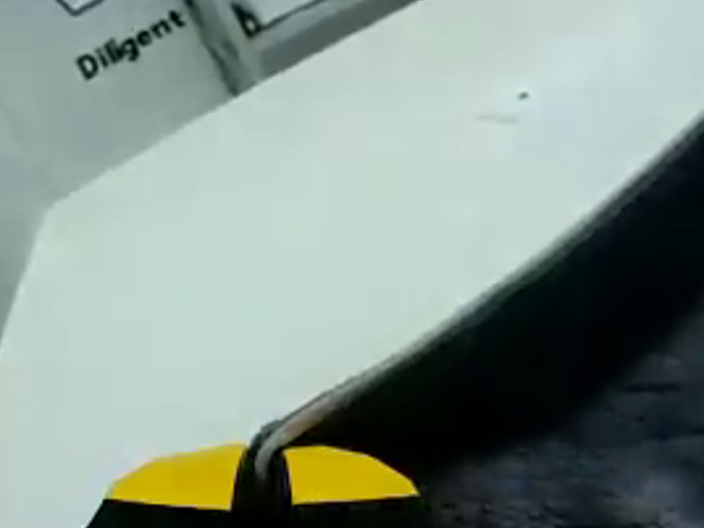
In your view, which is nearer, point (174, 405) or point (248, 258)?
point (174, 405)

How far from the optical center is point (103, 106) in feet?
7.38

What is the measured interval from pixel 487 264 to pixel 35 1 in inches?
97.96

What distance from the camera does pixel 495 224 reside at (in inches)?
11.70

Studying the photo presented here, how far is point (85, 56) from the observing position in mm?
2143

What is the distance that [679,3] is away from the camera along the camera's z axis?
0.44m

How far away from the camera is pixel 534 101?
0.40 meters

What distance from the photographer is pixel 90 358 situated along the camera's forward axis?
34.5 centimetres

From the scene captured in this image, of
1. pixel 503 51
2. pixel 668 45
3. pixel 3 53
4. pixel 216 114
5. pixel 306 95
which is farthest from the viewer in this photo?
pixel 3 53

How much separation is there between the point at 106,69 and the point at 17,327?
2142 mm

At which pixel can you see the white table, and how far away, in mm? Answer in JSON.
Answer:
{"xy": [450, 174], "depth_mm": 364}

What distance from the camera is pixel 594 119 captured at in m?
0.34

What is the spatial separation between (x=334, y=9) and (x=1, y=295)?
6.334 ft

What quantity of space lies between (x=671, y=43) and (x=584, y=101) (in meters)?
0.12

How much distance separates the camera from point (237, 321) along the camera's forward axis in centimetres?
31.9

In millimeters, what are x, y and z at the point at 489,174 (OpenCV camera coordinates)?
(88, -54, 341)

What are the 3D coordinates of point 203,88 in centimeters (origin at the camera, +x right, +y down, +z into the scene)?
(-67.8, -81.5, 242.3)

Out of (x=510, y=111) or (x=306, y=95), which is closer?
(x=510, y=111)
